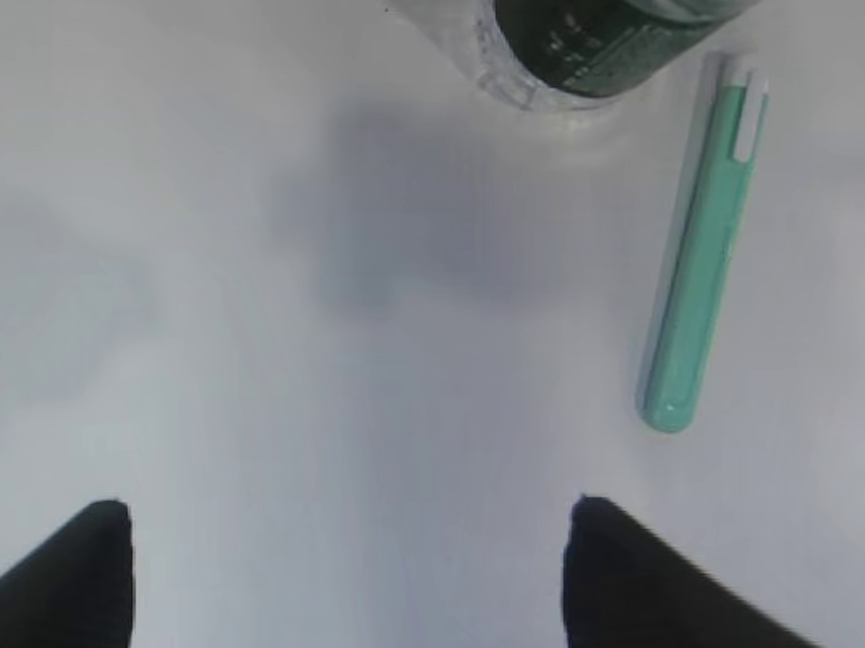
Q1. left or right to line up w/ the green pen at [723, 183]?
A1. Right

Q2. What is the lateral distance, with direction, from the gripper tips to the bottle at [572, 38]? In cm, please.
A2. Right: 5.9 cm

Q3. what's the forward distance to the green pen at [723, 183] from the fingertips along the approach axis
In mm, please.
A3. 172 mm

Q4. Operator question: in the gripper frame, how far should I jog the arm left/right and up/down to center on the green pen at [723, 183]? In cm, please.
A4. Right: 12.3 cm and up: 2.8 cm

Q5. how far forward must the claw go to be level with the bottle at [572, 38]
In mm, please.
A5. 130 mm

